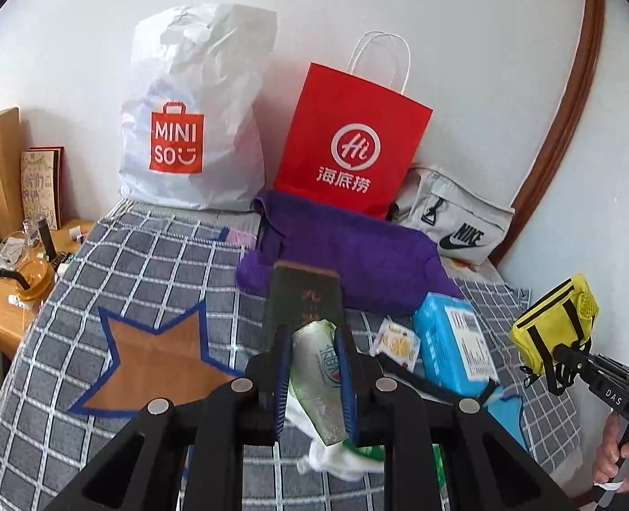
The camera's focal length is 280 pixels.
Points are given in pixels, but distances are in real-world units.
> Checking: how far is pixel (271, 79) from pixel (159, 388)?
52 centimetres
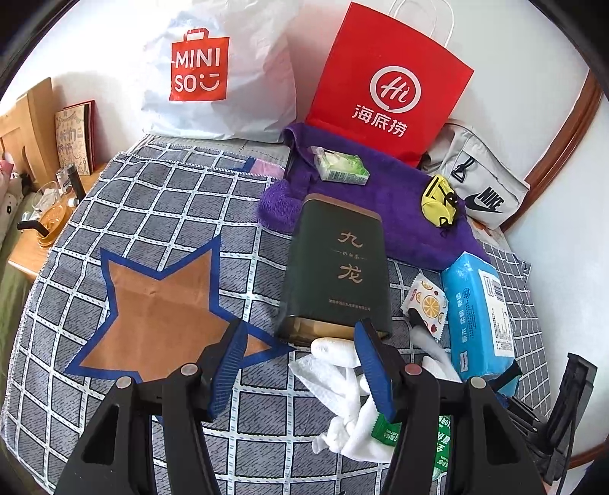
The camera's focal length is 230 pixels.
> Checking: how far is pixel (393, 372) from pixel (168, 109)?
39 centimetres
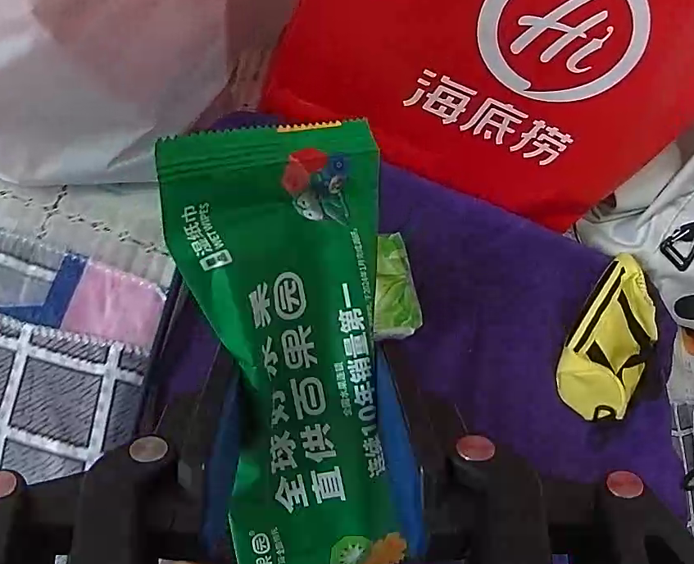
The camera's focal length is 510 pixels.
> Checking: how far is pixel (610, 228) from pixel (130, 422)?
35 centimetres
